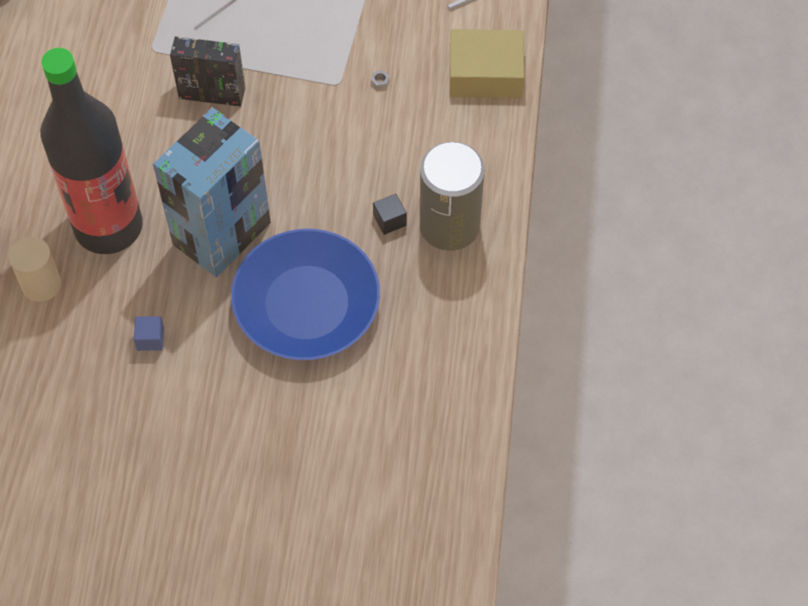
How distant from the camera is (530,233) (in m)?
2.766

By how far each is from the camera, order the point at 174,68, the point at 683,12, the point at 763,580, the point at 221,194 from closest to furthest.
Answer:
1. the point at 221,194
2. the point at 174,68
3. the point at 763,580
4. the point at 683,12

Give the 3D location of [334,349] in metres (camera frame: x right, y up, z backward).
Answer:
(-0.072, -0.048, -1.738)

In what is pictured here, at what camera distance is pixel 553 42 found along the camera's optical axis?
2945mm

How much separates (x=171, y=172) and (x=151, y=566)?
1.273 ft

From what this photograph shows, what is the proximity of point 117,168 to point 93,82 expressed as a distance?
0.257 metres

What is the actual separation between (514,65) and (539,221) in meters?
0.909

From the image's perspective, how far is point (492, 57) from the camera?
6.194 feet

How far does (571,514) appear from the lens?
2540 mm

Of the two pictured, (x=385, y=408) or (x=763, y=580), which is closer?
(x=385, y=408)

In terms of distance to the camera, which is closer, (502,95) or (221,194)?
(221,194)

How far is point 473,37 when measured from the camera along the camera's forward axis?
190.1 centimetres

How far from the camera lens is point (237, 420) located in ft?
5.665

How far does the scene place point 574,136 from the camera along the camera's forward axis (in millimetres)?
2854

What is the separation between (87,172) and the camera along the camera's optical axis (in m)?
1.671

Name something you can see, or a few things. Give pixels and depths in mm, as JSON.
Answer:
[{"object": "nut", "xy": [381, 84], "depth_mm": 1907}, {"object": "cube", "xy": [148, 333], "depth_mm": 1742}]

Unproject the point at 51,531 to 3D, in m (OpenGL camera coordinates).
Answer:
(-0.349, -0.227, -1.671)

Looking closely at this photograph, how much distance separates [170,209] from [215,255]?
0.069 m
